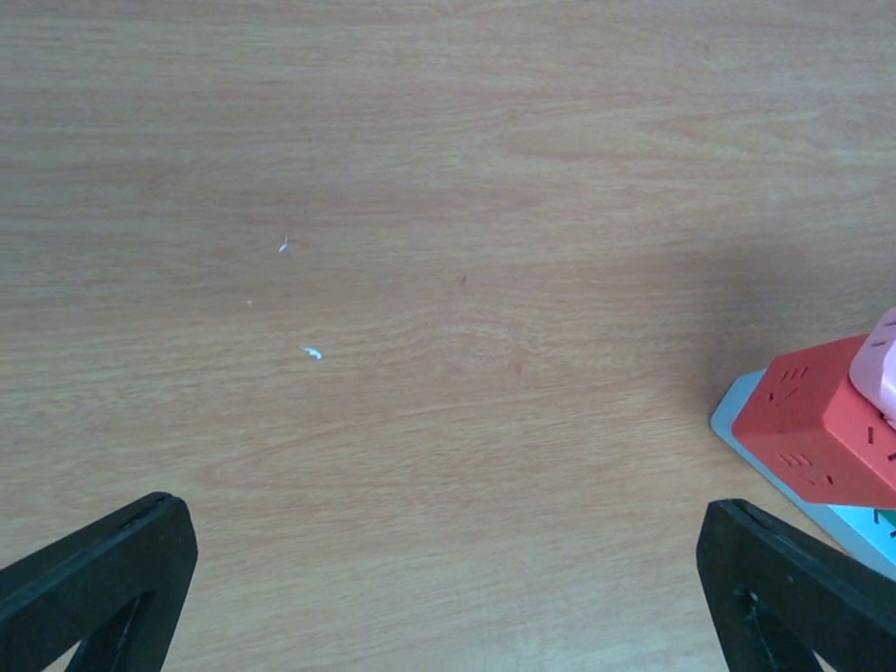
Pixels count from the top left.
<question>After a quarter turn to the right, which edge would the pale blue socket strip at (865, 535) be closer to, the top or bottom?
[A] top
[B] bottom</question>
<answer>[B]</answer>
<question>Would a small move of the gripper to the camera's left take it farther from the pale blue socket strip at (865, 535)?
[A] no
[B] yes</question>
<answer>[B]</answer>
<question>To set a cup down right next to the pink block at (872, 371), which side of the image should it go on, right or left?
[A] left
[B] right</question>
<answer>[B]</answer>
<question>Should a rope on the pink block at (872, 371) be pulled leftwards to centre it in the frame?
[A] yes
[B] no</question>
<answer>[A]</answer>
